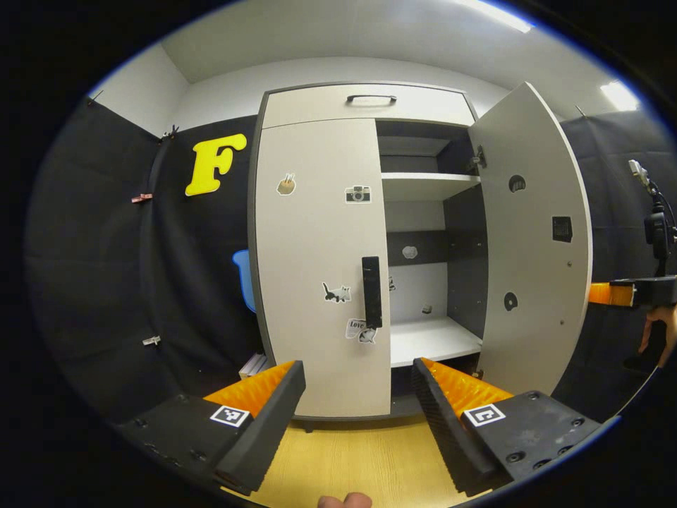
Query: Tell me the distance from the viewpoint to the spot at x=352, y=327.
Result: 430 mm.
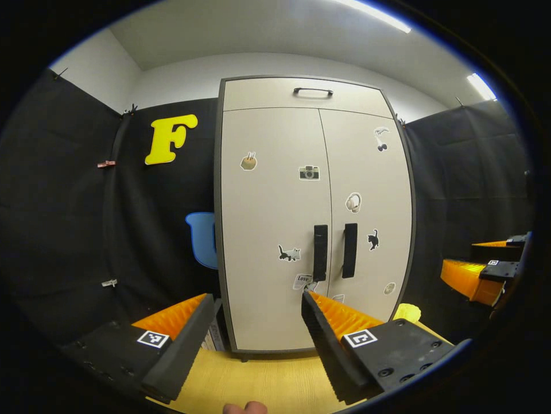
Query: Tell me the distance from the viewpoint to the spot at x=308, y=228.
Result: 420 mm.
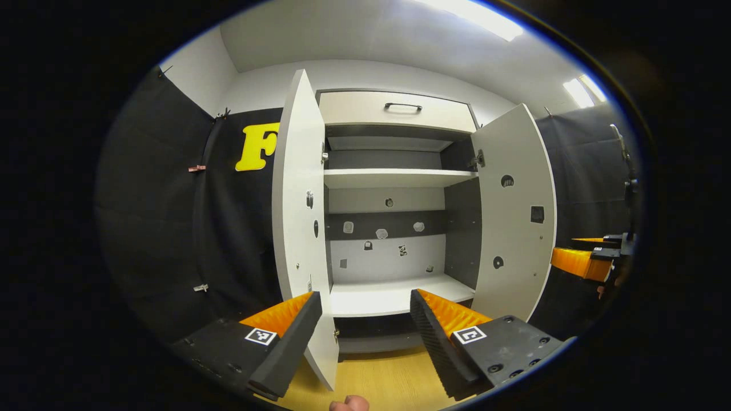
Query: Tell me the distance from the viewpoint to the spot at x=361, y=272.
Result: 179 mm.
